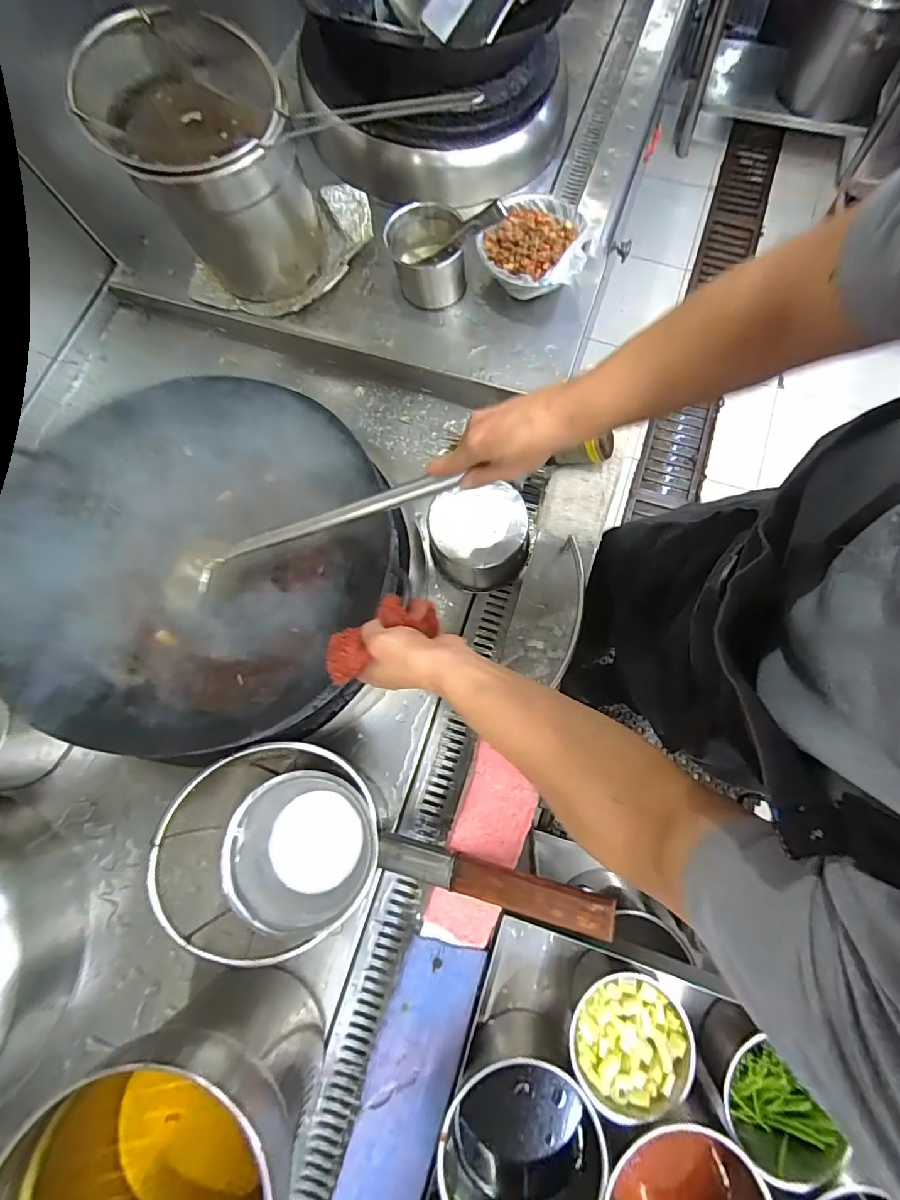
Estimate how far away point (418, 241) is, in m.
0.704
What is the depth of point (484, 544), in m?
0.641
